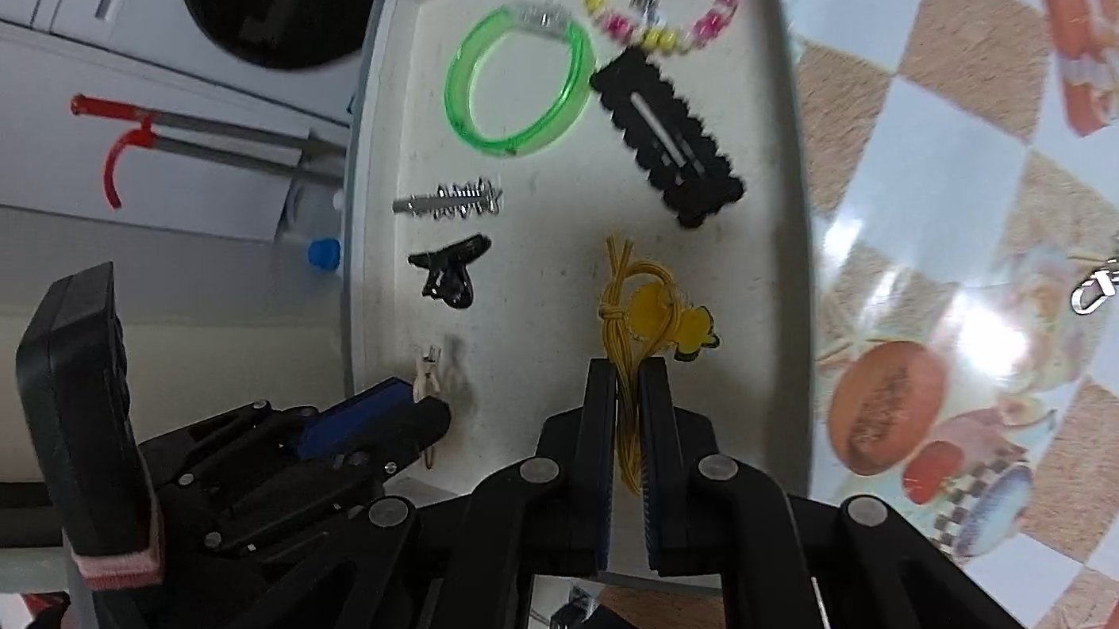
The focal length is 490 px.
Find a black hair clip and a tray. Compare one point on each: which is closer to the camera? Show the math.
Black hair clip: pixel (694, 178), depth ≈ 17.5 cm
Tray: pixel (513, 353), depth ≈ 20.7 cm
Comparison: 17.5 < 20.7
Answer: black hair clip
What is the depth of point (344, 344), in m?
0.213
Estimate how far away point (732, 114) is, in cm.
17.9
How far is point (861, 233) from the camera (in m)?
0.162
